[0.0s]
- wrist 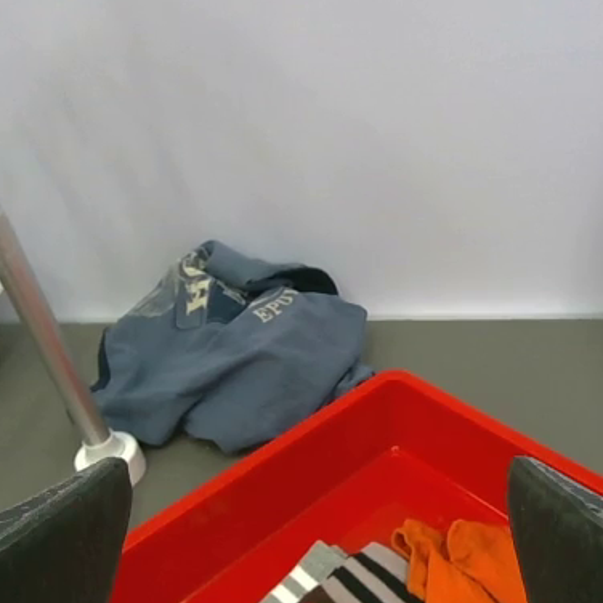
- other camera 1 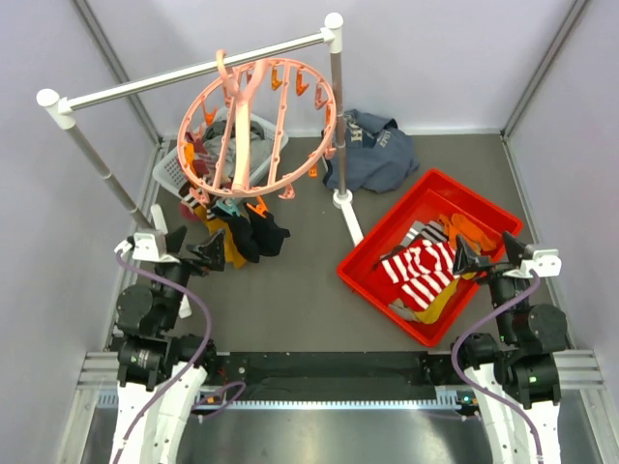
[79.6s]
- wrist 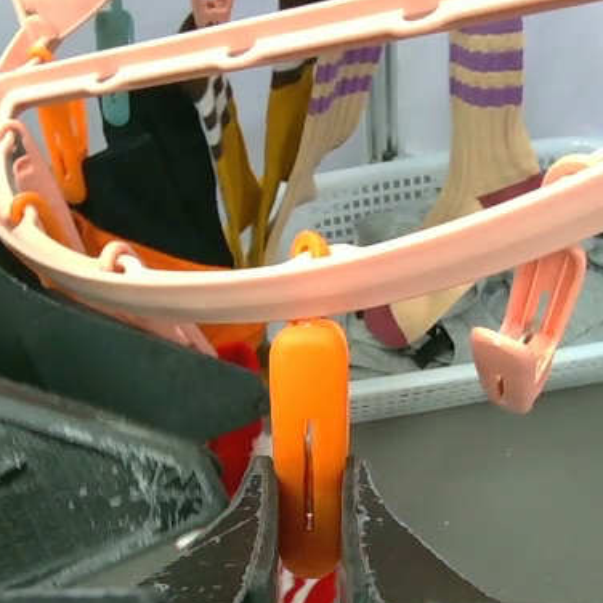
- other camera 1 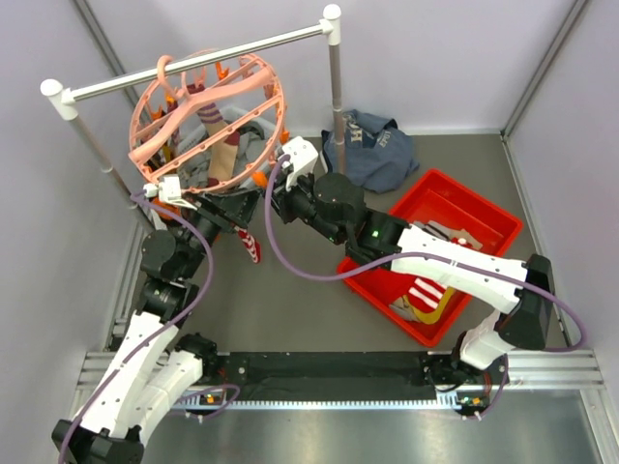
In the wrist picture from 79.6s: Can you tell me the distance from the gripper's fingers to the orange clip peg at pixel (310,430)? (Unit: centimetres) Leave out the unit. 2.5
